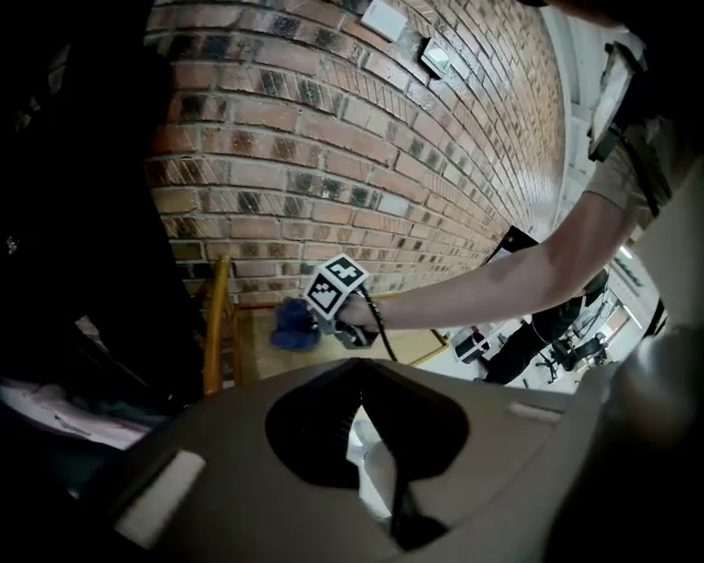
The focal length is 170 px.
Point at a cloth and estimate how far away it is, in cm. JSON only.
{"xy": [292, 326], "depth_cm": 34.7}
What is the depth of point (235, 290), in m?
0.42
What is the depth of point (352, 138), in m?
0.30
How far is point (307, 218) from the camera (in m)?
0.39
